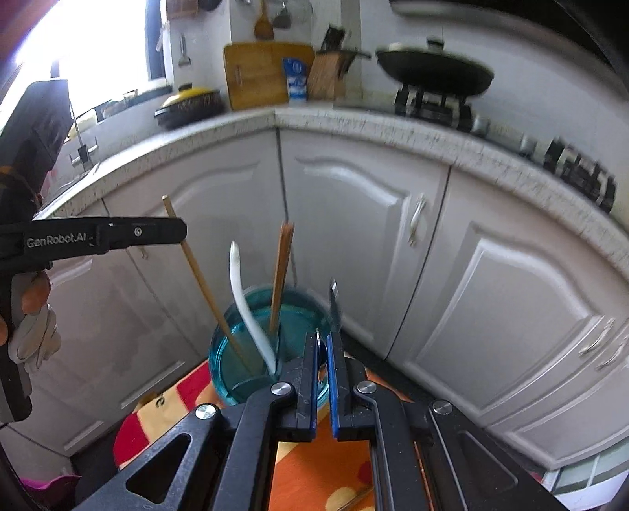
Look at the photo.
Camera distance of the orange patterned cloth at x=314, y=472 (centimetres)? 21.5 cm
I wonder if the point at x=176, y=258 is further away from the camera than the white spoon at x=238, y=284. yep
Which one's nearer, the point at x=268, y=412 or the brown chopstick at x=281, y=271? the point at x=268, y=412
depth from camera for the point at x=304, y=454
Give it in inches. 9.1 in
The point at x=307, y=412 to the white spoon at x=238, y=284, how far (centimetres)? 13.8 cm
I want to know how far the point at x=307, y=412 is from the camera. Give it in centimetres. 7.2 cm
